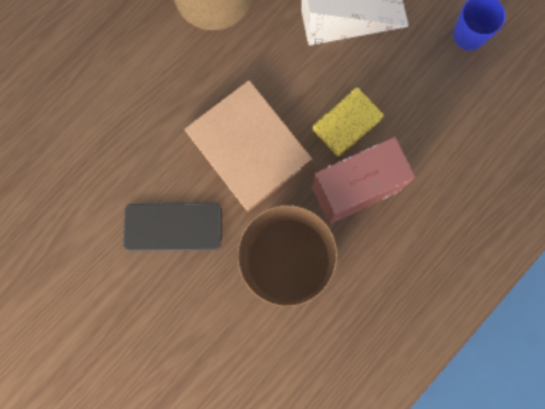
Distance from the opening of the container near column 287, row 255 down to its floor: 181 millimeters
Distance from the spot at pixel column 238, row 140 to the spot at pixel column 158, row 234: 177 millimeters
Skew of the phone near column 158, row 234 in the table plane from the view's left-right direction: 0°
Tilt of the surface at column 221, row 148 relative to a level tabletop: 0°
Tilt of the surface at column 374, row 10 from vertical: 48°
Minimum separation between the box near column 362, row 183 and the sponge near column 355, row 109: 25 millimeters
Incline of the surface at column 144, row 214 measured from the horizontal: 0°
